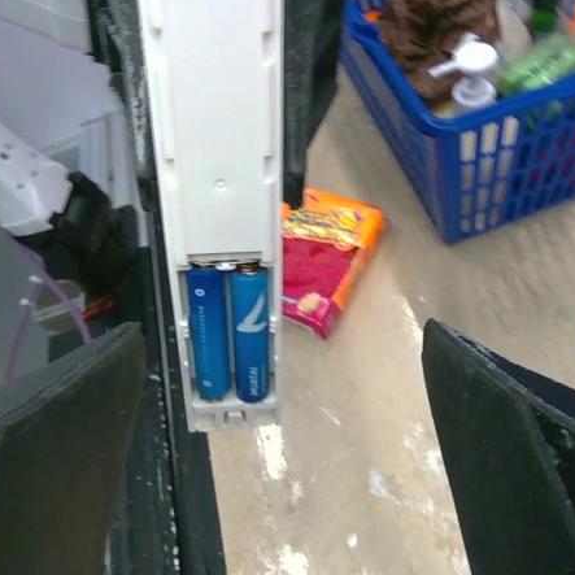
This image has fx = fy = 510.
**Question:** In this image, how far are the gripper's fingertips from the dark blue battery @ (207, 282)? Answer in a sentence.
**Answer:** From the end effector fingertips to the dark blue battery @ (207, 282) it is 1.2 inches.

